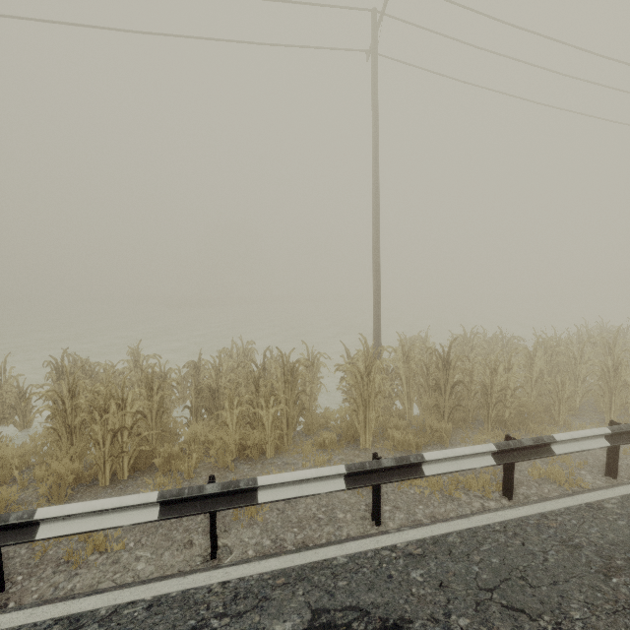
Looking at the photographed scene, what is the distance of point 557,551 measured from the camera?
3410mm

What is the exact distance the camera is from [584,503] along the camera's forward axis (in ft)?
13.8

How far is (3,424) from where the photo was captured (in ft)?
25.2

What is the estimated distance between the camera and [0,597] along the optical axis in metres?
3.11

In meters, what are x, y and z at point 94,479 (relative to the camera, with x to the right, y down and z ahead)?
(-3.54, 2.65, 5.07)

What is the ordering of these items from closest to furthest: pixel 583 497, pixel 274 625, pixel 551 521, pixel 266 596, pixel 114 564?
pixel 274 625
pixel 266 596
pixel 114 564
pixel 551 521
pixel 583 497

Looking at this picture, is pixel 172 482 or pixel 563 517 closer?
pixel 563 517

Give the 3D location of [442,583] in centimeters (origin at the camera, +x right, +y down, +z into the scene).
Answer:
(123, 260, 305)

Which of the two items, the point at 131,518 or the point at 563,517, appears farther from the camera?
the point at 563,517

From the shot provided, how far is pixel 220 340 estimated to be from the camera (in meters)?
22.6

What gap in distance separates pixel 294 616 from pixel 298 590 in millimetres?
261

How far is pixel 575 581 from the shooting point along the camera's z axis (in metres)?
3.05

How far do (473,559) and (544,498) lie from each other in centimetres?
195

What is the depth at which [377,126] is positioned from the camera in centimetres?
1049

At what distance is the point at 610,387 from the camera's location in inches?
275

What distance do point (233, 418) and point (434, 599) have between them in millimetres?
3795

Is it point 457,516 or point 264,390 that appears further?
point 264,390

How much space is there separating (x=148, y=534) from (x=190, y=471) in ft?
3.82

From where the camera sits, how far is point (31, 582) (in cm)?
327

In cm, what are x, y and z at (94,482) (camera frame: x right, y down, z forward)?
(-348, 266, 499)

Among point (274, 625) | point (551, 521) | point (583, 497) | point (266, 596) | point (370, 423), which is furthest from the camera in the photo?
point (370, 423)

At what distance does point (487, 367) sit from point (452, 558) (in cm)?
432
